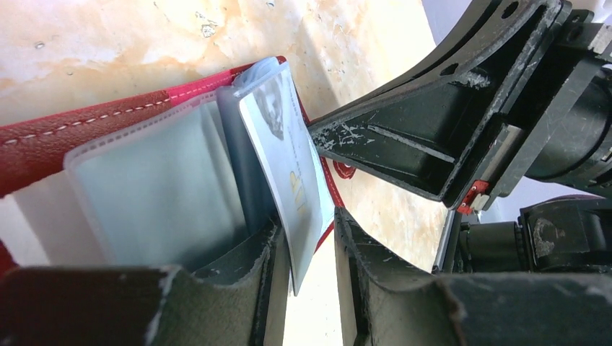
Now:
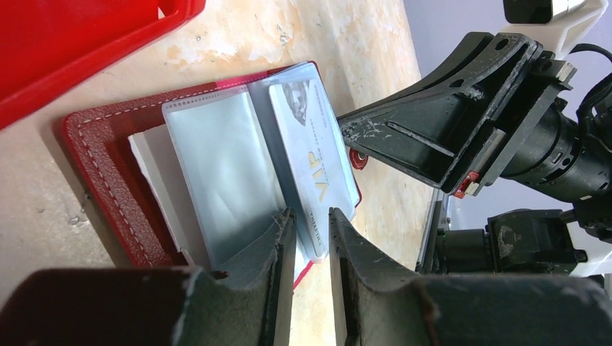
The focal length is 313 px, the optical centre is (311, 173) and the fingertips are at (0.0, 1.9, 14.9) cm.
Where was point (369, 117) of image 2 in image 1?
[343, 120]
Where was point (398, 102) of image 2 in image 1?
[376, 100]
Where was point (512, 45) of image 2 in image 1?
[522, 10]
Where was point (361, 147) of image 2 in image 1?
[338, 156]
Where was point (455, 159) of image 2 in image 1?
[456, 165]
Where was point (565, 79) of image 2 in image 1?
[604, 50]
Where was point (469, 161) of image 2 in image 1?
[473, 168]
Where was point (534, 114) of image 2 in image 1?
[561, 102]
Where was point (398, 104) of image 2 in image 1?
[377, 102]
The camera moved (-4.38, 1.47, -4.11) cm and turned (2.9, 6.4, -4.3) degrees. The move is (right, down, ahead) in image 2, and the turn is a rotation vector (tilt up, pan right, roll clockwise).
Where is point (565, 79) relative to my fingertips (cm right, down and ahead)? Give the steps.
Same point in image 1: (604, 50)
Lens distortion: too large to triangulate
Depth by eye ≈ 16.8 cm
Right of the camera ≈ 13.9 cm
Down from the camera ≈ -5.1 cm
Offset = (right, down, depth) - fingertips = (13.9, -5.1, 16.8) - (0.0, 1.9, 14.9) = (13.9, -7.0, 1.9) cm
Is that point where the fingertips would close? no
